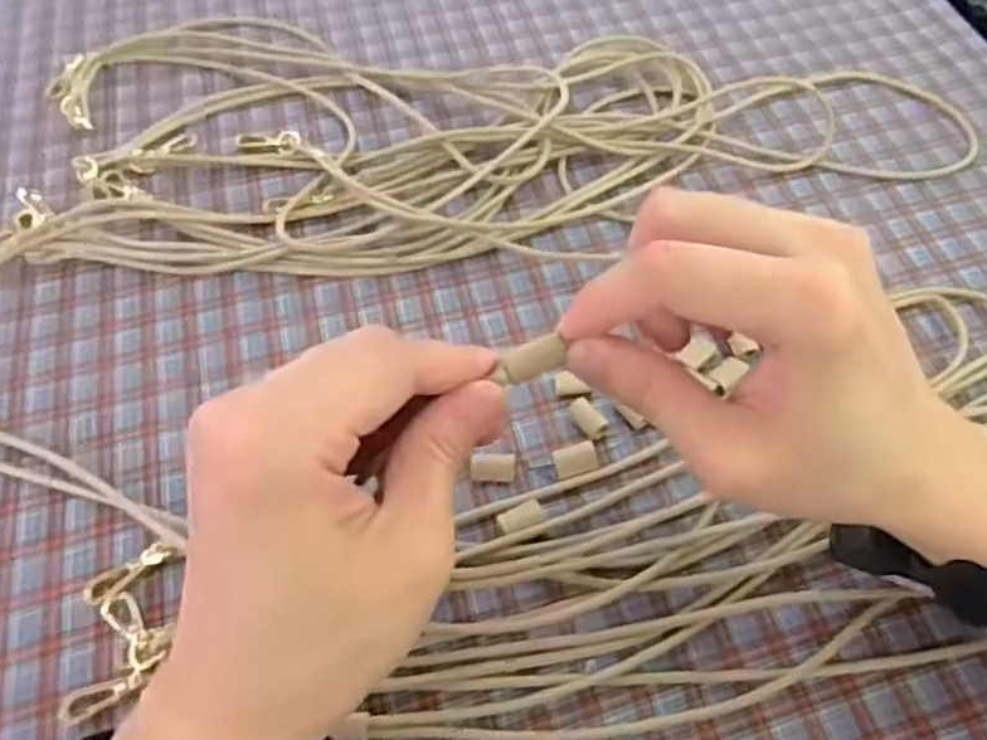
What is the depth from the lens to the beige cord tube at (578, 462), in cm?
39.7
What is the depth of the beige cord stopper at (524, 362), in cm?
27.1
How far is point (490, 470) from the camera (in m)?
0.388
